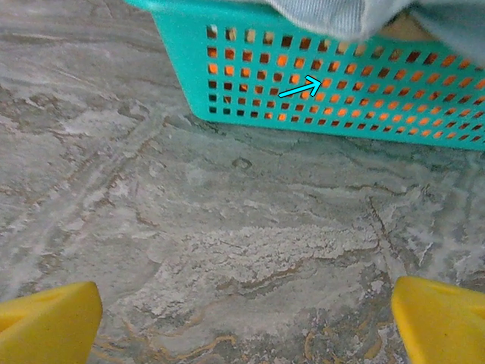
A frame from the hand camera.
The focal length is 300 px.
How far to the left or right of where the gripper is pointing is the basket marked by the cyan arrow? 4.9 cm to the right
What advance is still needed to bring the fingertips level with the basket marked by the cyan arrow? approximately 13.3 cm
